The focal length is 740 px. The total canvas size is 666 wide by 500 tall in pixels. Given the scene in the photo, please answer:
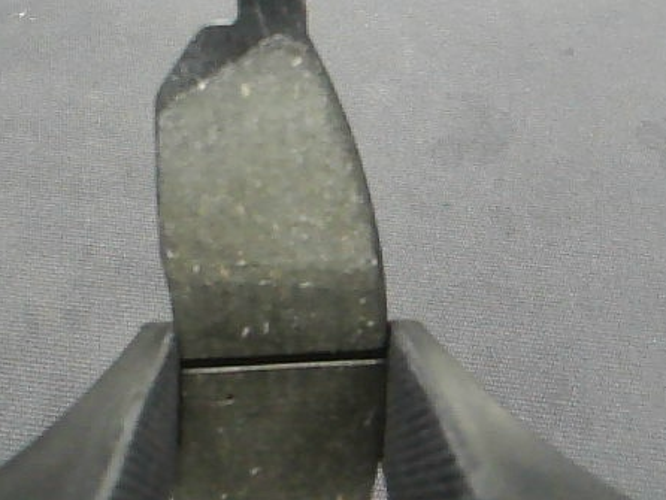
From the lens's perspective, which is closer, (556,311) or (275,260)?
(275,260)

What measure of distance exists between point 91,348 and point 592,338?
0.798ft

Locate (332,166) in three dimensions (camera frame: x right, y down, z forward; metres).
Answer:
(0.000, -0.013, 0.113)

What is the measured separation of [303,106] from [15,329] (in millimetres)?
301

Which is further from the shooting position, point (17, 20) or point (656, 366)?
point (17, 20)

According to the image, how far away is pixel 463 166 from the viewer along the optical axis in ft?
1.423

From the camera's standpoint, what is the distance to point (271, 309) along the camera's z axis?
11.4 centimetres

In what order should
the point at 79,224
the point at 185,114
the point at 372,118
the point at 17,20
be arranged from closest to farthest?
1. the point at 185,114
2. the point at 79,224
3. the point at 372,118
4. the point at 17,20

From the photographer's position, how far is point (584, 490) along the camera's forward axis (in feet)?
0.246

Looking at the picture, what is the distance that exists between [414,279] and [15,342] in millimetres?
202

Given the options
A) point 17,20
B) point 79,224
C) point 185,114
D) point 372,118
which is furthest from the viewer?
point 17,20

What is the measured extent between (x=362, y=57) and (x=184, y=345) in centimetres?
40.5

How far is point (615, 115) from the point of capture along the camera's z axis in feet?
1.509

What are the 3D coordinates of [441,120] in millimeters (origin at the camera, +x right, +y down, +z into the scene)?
(66, -80, 454)

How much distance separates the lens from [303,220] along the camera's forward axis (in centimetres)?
11.3

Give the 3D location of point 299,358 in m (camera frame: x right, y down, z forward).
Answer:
(-0.005, 0.017, 0.117)

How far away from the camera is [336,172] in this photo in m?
0.113

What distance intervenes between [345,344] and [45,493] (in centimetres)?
5.6

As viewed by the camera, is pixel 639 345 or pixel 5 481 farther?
pixel 639 345

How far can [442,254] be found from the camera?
0.398 meters

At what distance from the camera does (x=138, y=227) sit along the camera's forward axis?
15.75 inches

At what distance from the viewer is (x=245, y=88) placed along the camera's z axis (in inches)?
4.35

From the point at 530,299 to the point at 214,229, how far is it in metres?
0.299
